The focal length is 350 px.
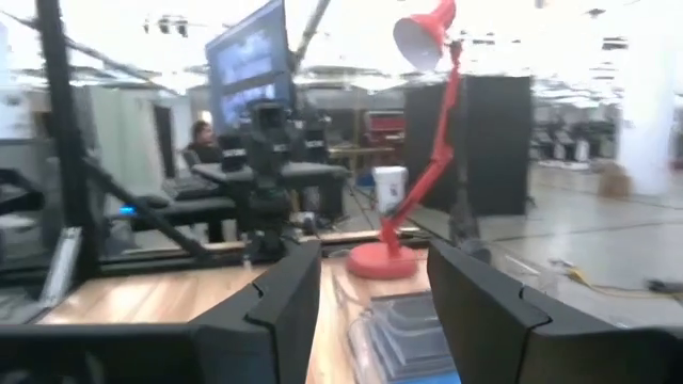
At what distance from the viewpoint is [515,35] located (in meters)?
4.885

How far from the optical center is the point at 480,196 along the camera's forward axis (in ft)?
15.665

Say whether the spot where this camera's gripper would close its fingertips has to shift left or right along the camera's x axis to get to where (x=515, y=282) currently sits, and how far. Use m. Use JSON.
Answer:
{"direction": "right", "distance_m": 0.028}

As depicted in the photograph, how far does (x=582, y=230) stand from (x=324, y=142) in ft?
14.552

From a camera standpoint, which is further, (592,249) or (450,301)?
(592,249)

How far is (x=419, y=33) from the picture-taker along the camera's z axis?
28.13 inches

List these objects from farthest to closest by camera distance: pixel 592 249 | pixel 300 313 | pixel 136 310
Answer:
pixel 592 249
pixel 136 310
pixel 300 313

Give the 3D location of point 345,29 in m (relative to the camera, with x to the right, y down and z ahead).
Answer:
(0.015, -2.257, 4.751)

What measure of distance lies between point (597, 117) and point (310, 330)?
21.512ft

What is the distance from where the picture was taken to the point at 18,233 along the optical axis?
1.073 meters

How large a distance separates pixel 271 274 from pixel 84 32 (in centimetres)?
532.9

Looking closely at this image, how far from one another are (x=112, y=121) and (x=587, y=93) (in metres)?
6.683

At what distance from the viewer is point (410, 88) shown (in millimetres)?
5190

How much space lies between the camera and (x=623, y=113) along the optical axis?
16.656 feet

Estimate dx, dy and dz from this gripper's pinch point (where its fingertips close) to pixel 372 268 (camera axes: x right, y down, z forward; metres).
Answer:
(0.045, 0.124, 0.557)

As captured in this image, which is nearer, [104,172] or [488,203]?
[104,172]

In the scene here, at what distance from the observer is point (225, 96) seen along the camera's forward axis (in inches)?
57.20

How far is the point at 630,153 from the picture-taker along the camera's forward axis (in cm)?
509.6

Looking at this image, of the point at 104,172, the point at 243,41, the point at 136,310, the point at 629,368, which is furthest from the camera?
the point at 243,41

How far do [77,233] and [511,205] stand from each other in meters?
5.020

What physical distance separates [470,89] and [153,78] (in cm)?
402.3

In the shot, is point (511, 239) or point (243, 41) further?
point (511, 239)

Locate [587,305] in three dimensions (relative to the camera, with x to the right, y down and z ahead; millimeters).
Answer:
(1713, 787, 2423)

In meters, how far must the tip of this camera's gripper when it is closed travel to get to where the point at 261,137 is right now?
0.501

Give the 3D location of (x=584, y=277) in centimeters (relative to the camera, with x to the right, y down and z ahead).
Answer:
(199.4, 69.7, 285.9)

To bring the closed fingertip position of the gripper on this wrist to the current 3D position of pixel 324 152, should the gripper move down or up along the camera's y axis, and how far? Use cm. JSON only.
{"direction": "up", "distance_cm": 9.8}

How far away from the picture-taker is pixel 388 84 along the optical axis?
16.792ft
